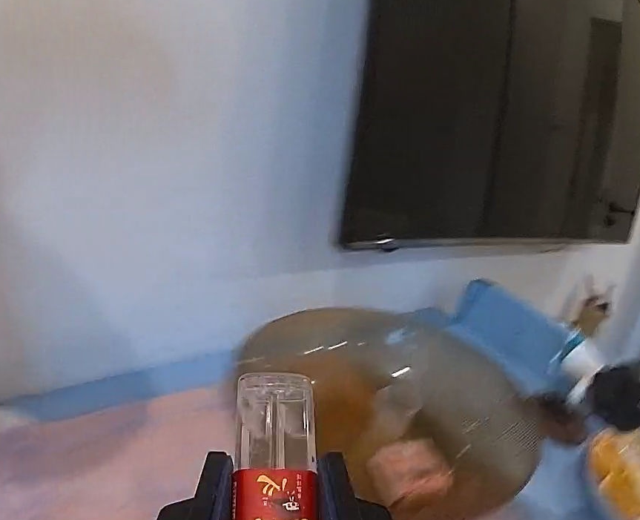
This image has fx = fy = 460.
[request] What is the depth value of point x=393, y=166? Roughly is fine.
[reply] 41cm
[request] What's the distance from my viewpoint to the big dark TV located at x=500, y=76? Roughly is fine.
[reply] 45cm
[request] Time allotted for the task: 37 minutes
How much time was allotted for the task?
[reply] 37 minutes
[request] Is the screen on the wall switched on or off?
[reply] The screen appears to be switched off.
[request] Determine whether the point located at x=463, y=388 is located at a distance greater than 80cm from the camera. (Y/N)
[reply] N
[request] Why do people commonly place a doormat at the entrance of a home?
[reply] A doormat allows people to wipe dirt and moisture from their shoes before entering.
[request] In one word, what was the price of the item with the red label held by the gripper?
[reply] Unknown
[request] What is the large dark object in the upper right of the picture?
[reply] A wall-mounted television
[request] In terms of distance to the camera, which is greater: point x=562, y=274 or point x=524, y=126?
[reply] point x=562, y=274
